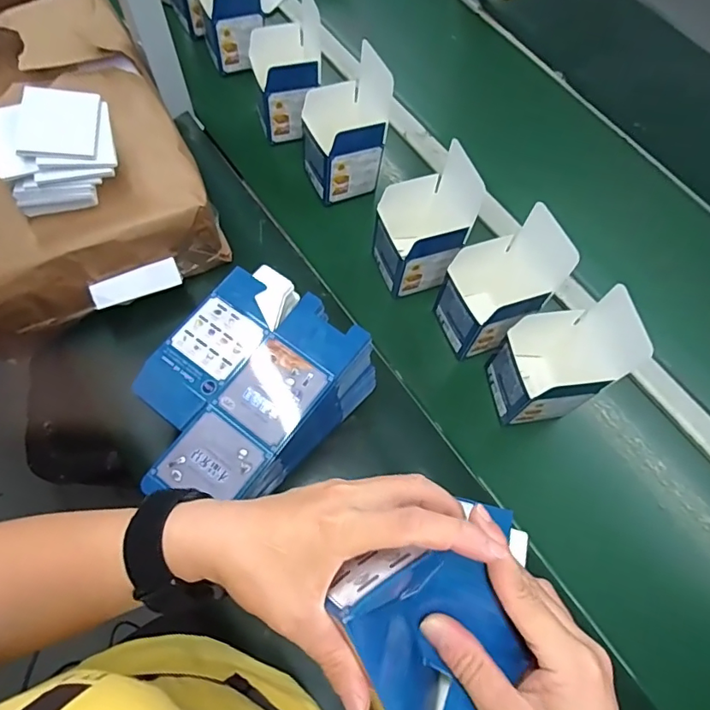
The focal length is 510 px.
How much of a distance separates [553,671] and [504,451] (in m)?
0.427

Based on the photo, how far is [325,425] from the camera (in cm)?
55.5

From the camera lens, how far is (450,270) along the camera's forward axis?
1.918 feet

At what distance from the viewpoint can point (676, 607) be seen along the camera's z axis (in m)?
0.584

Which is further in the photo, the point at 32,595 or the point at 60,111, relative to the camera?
the point at 60,111

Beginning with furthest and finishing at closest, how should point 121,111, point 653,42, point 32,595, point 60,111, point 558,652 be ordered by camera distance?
point 653,42 → point 121,111 → point 60,111 → point 32,595 → point 558,652

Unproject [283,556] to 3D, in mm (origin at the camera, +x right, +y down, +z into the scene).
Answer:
(-34, 97, 244)

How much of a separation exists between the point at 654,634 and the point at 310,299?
1.782ft

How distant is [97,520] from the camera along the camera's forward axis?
294 mm

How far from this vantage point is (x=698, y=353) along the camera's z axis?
0.676m

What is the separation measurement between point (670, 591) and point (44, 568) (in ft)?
2.064

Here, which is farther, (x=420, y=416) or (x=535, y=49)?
(x=535, y=49)

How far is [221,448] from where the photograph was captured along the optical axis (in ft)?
1.508

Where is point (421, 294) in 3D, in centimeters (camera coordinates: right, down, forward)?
(8.7, -7.9, 66.7)

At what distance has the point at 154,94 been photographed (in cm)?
65.1

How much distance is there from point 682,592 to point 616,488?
0.133 metres

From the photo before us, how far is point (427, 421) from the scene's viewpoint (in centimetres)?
60.5

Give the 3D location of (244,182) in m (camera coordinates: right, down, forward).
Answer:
(-0.158, -0.246, 0.726)

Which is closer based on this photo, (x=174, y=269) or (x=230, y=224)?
(x=174, y=269)

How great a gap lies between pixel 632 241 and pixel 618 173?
110 millimetres

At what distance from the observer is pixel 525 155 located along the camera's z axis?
78.8 centimetres

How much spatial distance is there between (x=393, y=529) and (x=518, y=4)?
3.191ft

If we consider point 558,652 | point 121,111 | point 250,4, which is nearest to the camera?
point 558,652
